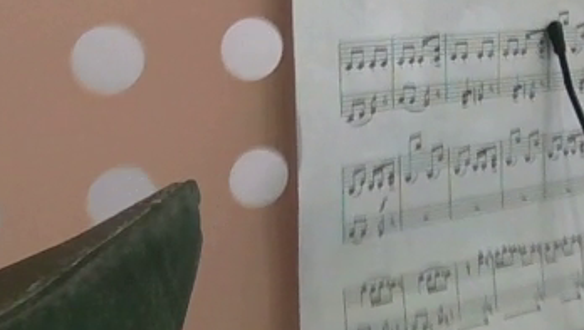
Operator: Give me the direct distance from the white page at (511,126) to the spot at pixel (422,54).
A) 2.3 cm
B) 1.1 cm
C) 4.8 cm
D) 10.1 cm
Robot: C)
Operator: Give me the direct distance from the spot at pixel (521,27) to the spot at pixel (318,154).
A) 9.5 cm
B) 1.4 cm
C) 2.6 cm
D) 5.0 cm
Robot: A)
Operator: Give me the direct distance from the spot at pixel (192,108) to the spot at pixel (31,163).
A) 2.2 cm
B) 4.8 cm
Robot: B)
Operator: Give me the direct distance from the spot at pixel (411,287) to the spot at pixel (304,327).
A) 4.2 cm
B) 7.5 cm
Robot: A)
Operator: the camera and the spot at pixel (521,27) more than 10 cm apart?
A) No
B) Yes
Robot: B)
